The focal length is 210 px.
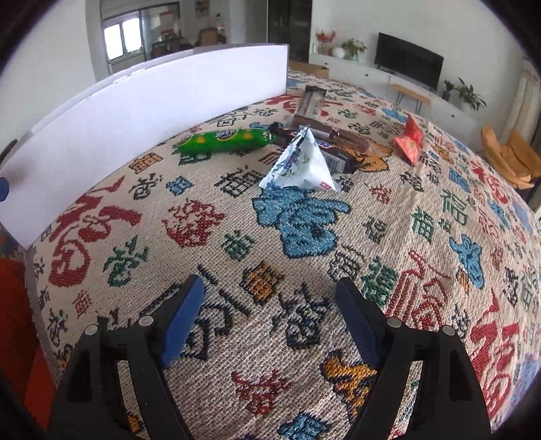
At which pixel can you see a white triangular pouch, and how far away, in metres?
[301,164], 0.149 metres

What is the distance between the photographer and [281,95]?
0.33m

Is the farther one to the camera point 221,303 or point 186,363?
point 221,303

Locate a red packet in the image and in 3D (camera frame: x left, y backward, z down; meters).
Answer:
(410, 139), at (-0.181, -0.203, -0.107)

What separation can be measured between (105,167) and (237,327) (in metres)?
0.22

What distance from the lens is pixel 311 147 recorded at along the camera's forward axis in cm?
14.3

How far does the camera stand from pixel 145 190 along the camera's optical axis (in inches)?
6.75

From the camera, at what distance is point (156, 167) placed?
19.3 centimetres

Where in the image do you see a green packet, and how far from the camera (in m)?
[223, 140], 0.189 m

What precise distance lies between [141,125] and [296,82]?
37.9 cm

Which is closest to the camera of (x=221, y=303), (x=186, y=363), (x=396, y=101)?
(x=186, y=363)

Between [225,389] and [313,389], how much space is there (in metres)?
0.04

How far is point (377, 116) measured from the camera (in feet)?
0.98

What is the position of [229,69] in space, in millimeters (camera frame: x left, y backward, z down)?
(51, -225, -210)

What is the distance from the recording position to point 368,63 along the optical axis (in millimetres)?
1862

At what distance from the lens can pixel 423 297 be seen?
0.11m

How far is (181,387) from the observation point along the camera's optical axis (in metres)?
0.08

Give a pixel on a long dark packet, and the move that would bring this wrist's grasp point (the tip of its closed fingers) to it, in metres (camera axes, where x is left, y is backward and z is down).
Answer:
(311, 101), offset (-0.067, -0.148, -0.224)

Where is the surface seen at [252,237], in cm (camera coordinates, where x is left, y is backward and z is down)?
(1.0, -14.1, 0.9)

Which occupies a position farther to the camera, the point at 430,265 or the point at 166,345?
the point at 430,265

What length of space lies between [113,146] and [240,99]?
193 millimetres
